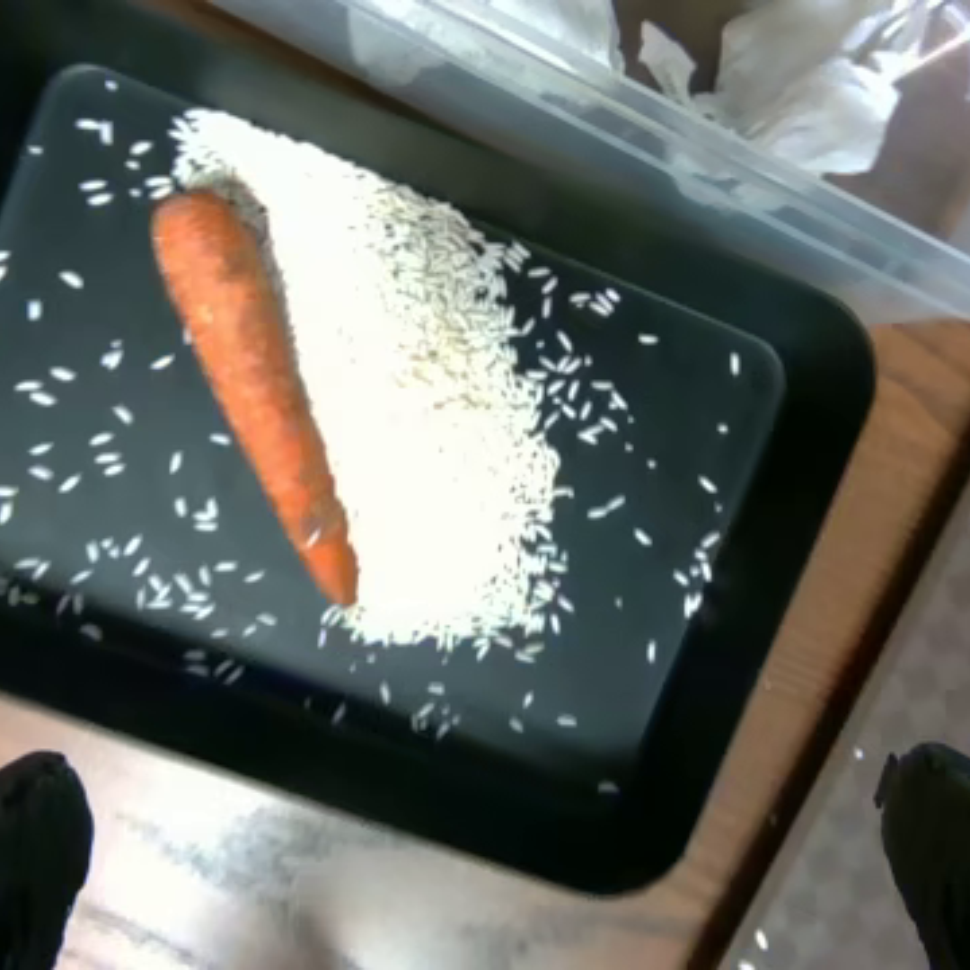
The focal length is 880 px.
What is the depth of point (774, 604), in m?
0.258
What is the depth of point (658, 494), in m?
0.287
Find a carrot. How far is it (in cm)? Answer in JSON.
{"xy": [206, 246], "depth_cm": 24.4}
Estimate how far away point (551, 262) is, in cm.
27.8
